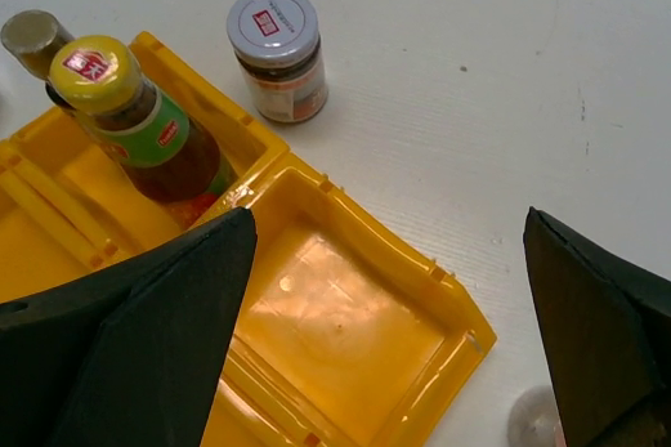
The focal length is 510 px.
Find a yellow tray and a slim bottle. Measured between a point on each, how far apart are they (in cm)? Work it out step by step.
Yellow tray: at (359, 339), depth ≈ 35.5 cm
Slim bottle: at (170, 157), depth ≈ 26.3 cm
Offset in the image plane ≈ 15.5 cm
Depth offset = 35.5 − 26.3 = 9.2 cm
Straight-line distance = √(offset in the image plane² + depth offset²) = √(15.5² + 9.2²) = 18.0 cm
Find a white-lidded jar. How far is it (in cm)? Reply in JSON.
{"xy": [273, 32], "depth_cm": 33.8}
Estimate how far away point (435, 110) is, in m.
0.434
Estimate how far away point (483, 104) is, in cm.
44.0
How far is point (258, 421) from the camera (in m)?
0.265
